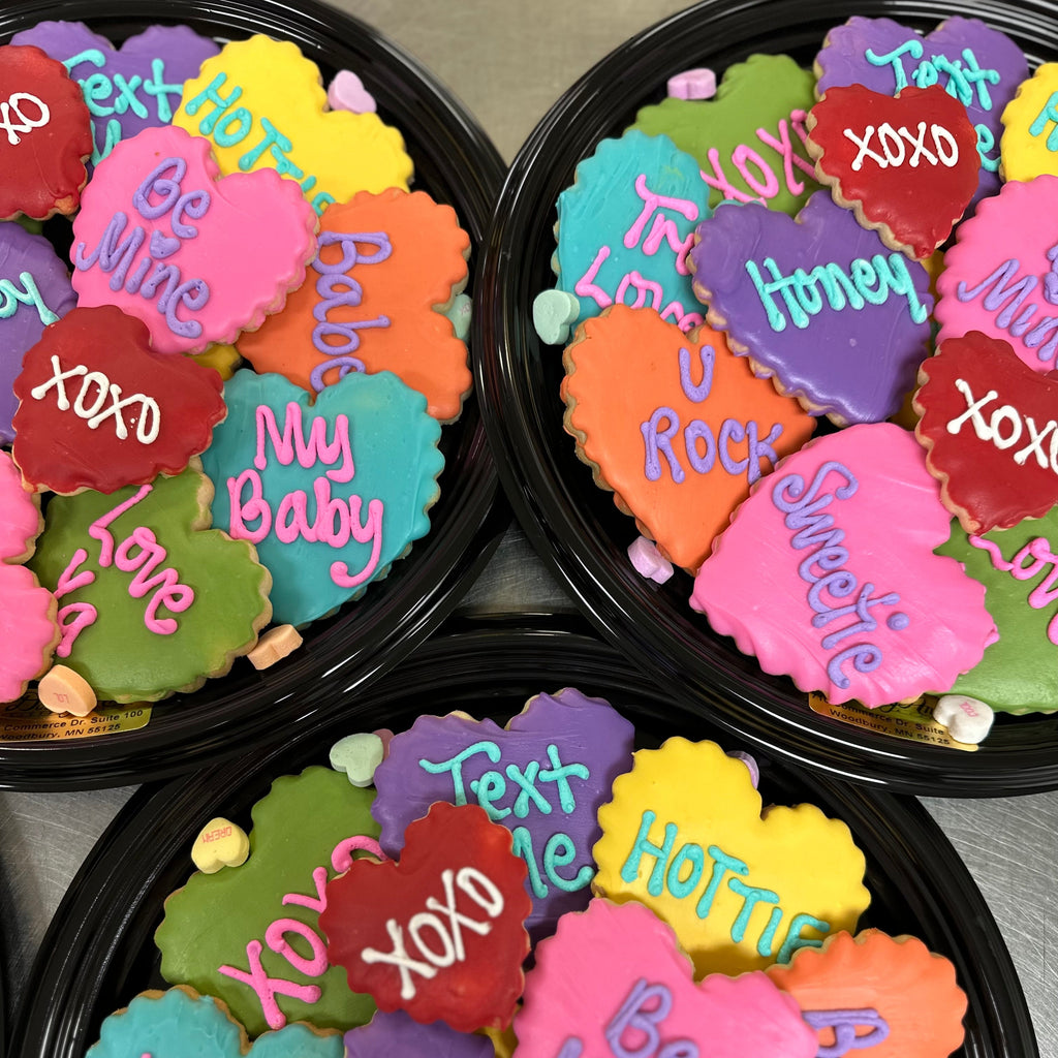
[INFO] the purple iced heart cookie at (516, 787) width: 8cm
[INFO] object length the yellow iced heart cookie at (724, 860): 9cm
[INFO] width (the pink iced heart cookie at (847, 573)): 9cm
